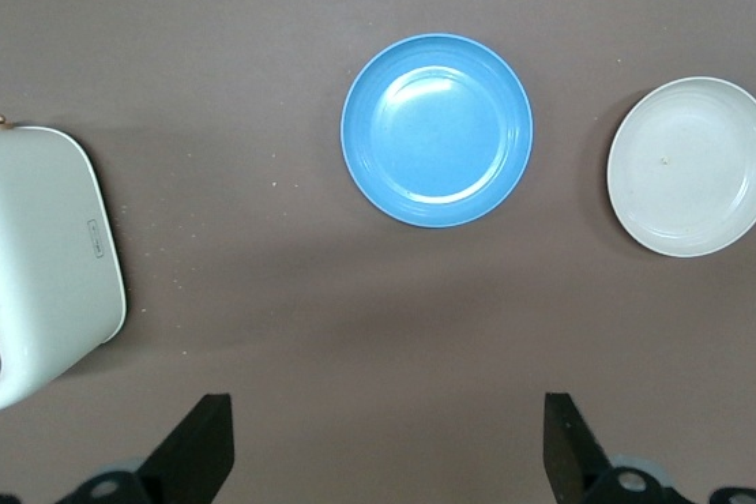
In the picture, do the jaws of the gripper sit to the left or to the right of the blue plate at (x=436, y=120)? Left
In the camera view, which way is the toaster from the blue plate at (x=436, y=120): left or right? Left
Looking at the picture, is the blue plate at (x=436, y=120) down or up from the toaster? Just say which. Up
